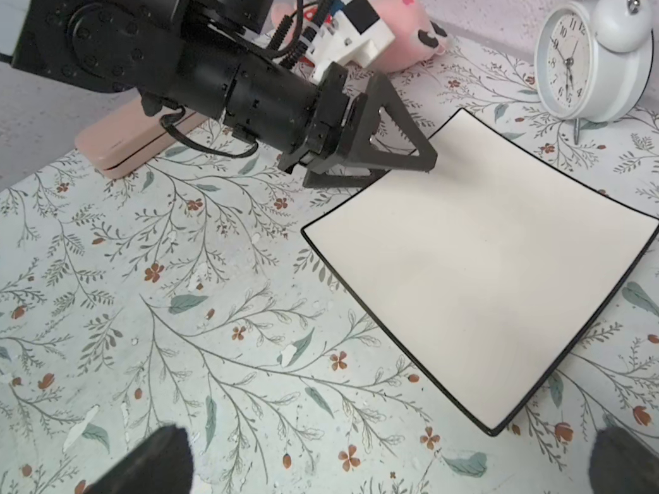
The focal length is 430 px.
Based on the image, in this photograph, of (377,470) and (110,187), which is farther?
(110,187)

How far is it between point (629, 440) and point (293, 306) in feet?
0.980

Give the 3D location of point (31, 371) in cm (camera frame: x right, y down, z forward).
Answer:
(-23.3, 9.0, 38.8)

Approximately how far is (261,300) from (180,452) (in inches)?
10.87

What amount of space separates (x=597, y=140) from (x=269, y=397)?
1.248ft

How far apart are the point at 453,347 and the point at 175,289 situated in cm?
24.4

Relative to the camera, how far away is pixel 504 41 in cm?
53.4

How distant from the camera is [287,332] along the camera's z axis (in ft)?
1.161

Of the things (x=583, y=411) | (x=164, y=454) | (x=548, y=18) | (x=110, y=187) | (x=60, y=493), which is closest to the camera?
(x=164, y=454)

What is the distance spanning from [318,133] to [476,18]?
40.8 centimetres

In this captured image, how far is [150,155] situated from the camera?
506 mm

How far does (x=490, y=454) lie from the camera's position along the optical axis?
274 millimetres

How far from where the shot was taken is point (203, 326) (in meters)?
0.375

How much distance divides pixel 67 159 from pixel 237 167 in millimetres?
212

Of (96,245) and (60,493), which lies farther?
(96,245)

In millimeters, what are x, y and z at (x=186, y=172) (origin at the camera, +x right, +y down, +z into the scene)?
(-151, -78, 485)

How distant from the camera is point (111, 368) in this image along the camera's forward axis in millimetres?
373

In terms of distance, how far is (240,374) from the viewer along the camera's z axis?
1.129 ft

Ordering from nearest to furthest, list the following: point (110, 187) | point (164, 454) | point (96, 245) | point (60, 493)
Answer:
point (164, 454) → point (60, 493) → point (96, 245) → point (110, 187)

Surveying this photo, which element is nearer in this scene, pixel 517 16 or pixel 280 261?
pixel 280 261

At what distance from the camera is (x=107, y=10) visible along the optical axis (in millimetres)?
229

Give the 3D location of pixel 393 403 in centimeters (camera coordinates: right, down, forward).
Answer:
(4.8, 10.3, 30.6)

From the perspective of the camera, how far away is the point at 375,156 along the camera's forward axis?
0.295 meters
